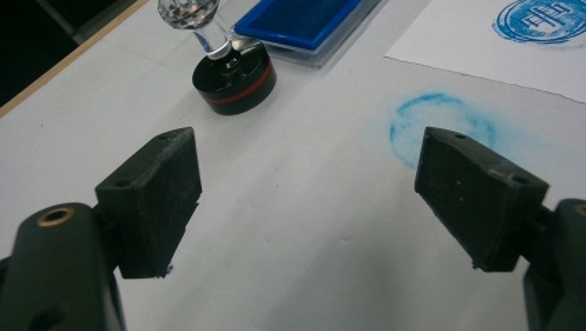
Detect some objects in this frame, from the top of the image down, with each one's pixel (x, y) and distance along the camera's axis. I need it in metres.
1. blue ink pad: [306, 32], 0.198 m
2. white paper sheet: [539, 44], 0.151 m

